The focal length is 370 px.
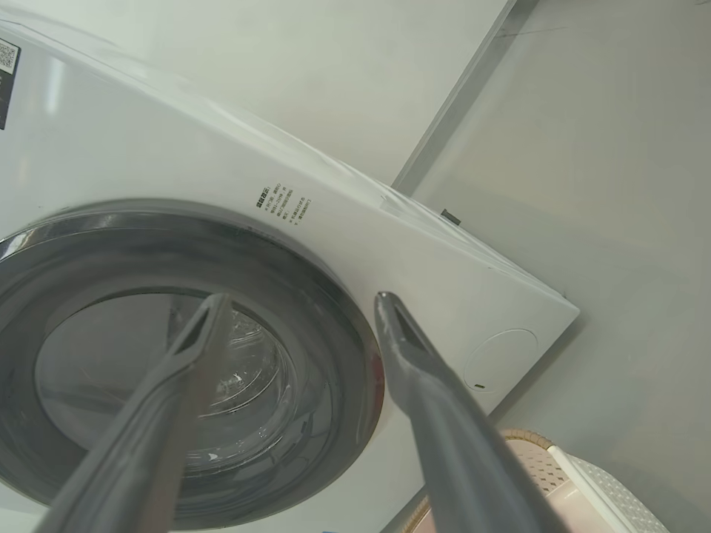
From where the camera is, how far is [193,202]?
0.338 metres

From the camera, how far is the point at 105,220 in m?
0.305

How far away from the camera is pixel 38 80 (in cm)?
27.2

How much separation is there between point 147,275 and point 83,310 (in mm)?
90

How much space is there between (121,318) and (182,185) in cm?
17.8

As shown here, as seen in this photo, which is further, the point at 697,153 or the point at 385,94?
the point at 385,94

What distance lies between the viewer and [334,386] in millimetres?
435

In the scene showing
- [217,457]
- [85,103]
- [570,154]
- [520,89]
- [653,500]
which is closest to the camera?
[85,103]

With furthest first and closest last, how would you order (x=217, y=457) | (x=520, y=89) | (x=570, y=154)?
(x=520, y=89) > (x=570, y=154) > (x=217, y=457)

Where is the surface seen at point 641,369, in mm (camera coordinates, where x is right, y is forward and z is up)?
(348, 464, -127)

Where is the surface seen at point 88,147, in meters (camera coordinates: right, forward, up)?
(-0.233, 0.300, 0.105)

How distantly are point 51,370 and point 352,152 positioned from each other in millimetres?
861

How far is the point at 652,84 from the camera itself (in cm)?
62.8

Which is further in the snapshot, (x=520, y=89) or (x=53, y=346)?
(x=520, y=89)

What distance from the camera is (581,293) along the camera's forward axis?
577mm

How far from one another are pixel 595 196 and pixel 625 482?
1.385ft

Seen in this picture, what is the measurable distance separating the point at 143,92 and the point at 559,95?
80.6 centimetres

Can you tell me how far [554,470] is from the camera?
1.264 feet

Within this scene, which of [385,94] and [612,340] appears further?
[385,94]

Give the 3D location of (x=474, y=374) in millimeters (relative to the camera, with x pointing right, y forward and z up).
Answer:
(167, 523, -154)

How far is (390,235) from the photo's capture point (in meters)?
0.408

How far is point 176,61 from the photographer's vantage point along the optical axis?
833 mm

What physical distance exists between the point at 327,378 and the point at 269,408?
12.3 centimetres
